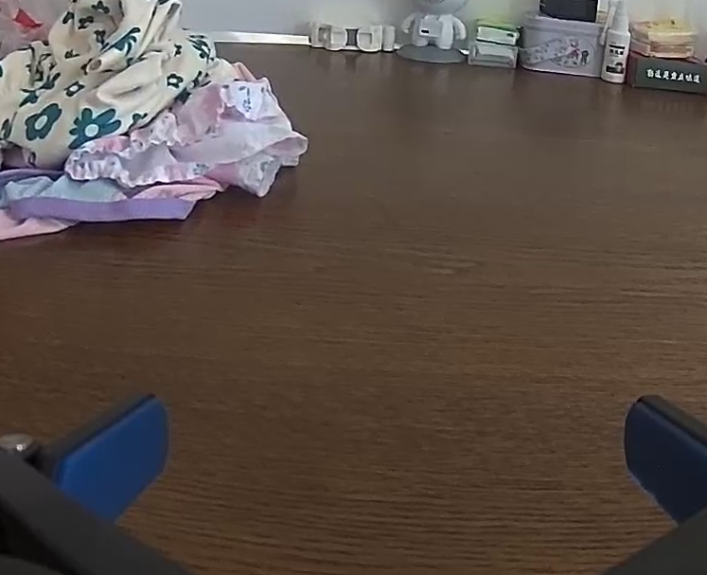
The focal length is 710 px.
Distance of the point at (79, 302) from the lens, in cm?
approximately 31.1 cm

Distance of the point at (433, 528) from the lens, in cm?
approximately 20.9 cm

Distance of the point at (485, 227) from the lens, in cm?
approximately 39.4 cm

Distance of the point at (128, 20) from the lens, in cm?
approximately 41.3 cm

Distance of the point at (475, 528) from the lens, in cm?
approximately 21.0 cm

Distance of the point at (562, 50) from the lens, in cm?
approximately 75.2 cm

